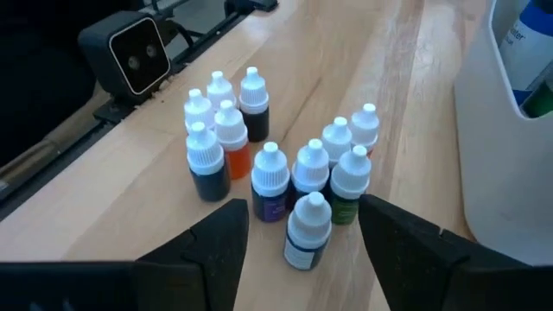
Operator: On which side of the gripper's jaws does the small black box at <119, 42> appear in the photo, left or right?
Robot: left
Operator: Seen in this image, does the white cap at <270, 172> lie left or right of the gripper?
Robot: left
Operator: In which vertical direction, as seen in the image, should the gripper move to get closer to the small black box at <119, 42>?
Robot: up
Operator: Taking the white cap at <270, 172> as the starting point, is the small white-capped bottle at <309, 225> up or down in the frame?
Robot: down
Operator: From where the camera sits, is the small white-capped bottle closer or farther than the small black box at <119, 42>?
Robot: closer
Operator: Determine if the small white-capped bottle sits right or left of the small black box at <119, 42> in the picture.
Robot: right
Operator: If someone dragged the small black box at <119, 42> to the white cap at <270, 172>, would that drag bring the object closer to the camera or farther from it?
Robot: closer
